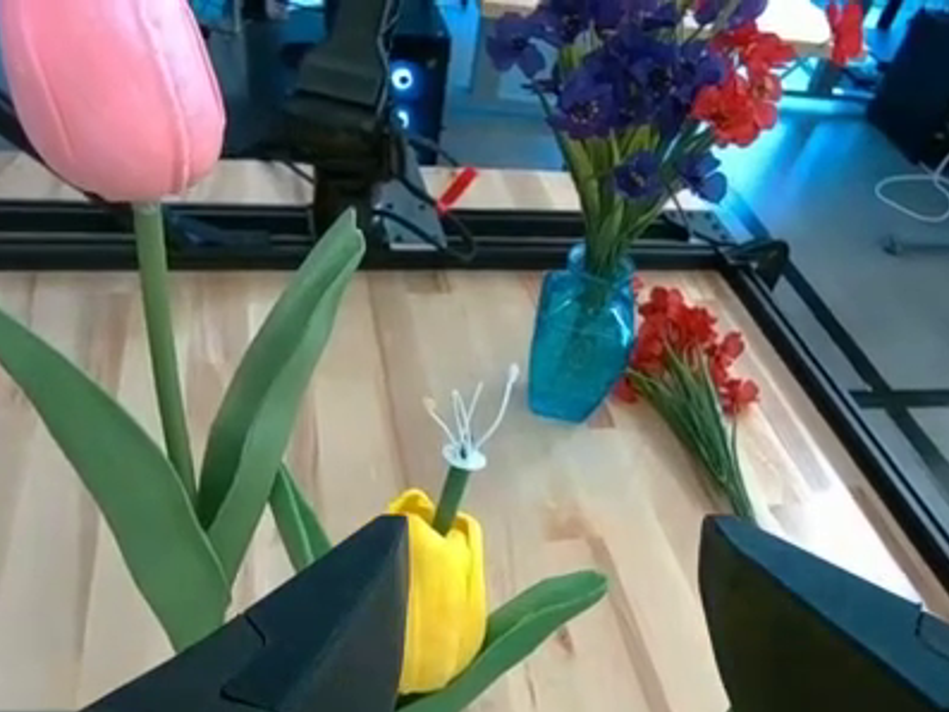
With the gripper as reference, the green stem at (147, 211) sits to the left.
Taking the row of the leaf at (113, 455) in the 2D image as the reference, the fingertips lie below it.
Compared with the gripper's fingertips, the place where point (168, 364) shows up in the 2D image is higher.
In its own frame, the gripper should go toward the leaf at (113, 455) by 8.0 cm to the left and 0.1 cm up.
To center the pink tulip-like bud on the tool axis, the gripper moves 6.5 cm to the left and 6.4 cm up.
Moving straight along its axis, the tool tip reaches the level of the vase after 41.2 cm.
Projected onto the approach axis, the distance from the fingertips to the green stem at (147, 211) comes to 4.2 cm.
